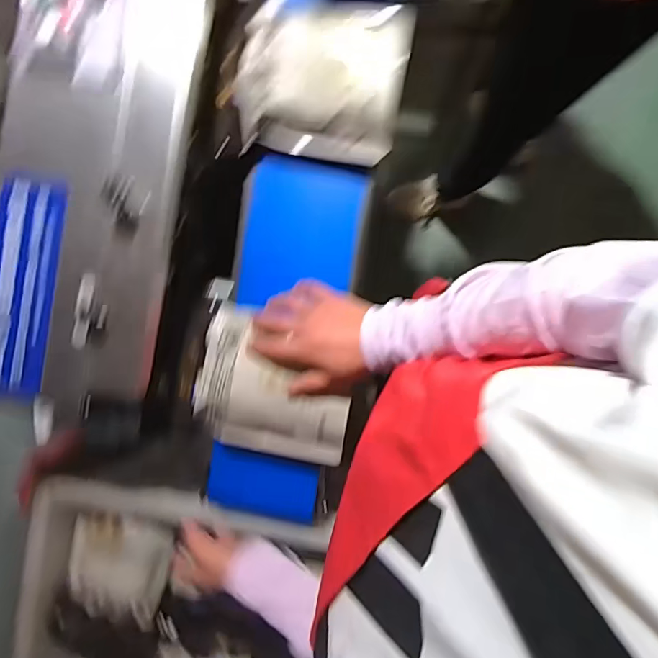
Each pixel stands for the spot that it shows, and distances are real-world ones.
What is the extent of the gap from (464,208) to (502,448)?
1.34m

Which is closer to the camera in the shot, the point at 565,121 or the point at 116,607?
the point at 116,607

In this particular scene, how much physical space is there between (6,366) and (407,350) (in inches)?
16.31

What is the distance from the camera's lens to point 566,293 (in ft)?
1.10

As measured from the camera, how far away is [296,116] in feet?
1.73

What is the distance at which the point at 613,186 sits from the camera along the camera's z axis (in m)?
1.30

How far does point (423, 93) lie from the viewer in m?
1.54

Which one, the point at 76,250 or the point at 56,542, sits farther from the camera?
the point at 56,542

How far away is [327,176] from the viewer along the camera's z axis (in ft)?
1.85

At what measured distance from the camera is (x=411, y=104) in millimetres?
1559

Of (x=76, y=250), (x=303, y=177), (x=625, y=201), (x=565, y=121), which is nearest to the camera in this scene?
(x=76, y=250)

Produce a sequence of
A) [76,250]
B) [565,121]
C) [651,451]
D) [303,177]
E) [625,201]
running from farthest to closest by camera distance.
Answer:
[625,201] → [565,121] → [303,177] → [76,250] → [651,451]

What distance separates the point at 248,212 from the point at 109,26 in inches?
9.10

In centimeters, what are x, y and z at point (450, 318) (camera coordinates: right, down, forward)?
(10.5, -0.9, 40.7)

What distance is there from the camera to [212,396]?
53.2cm

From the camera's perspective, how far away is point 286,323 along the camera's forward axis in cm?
50.4

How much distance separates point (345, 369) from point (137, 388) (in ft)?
0.72

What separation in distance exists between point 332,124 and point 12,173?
1.113 feet

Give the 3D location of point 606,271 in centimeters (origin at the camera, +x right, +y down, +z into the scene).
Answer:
(18.7, -3.9, 31.6)

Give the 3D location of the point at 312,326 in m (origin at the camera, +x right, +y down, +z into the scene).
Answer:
(-0.018, -0.003, 0.494)

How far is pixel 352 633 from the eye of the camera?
0.27 metres

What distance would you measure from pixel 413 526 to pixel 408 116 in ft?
5.14

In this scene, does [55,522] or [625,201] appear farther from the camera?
[625,201]
